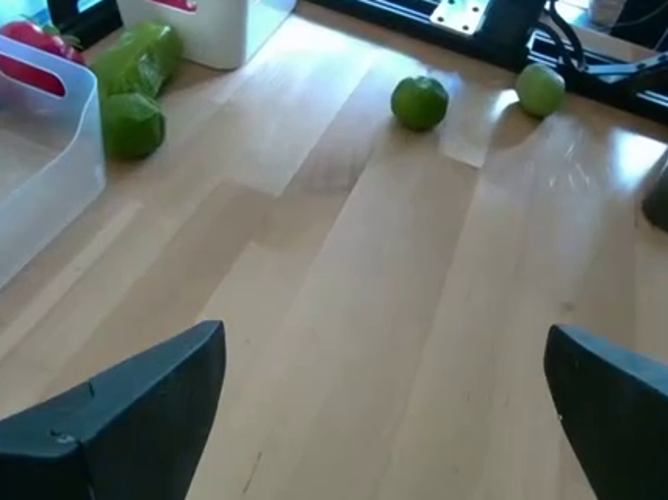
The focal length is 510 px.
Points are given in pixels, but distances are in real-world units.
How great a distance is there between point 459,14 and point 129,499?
0.629 meters

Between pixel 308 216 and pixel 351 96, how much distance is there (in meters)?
0.167

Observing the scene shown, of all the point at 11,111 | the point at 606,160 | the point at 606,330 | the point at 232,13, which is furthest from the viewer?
the point at 606,160

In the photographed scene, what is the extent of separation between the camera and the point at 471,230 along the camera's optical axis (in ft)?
1.329

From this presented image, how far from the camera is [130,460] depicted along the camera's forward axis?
71 mm

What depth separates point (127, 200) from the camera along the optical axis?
0.372m

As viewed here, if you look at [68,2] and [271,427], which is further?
[68,2]

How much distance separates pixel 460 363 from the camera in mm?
328

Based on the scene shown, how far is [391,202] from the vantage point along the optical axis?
0.412 m

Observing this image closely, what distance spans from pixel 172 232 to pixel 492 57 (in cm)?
41.5

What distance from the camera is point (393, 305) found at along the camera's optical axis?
34.9 centimetres

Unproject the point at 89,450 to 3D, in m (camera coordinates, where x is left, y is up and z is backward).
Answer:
(0.030, -0.025, -0.061)

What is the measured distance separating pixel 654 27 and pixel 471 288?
0.678 m

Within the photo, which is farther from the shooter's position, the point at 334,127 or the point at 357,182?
the point at 334,127

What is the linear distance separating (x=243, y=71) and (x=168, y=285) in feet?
0.837

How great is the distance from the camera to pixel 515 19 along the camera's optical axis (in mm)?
543

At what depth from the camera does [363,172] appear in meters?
0.429

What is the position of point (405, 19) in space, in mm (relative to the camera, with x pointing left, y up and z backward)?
(-82, 262, -579)

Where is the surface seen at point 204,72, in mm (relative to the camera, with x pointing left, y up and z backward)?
(123, 168, -485)

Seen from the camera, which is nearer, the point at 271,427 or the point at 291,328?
the point at 271,427

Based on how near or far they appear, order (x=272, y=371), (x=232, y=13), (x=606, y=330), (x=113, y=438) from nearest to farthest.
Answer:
1. (x=113, y=438)
2. (x=272, y=371)
3. (x=606, y=330)
4. (x=232, y=13)

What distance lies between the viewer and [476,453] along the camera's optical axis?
29.2 cm
